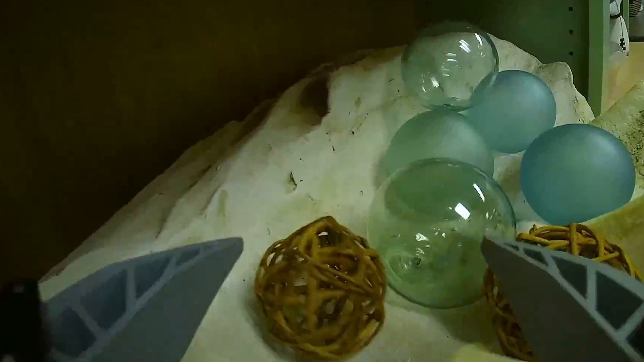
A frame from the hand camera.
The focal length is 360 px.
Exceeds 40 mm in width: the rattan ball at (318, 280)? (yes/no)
yes
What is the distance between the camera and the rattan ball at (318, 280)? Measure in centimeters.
about 18.8 cm
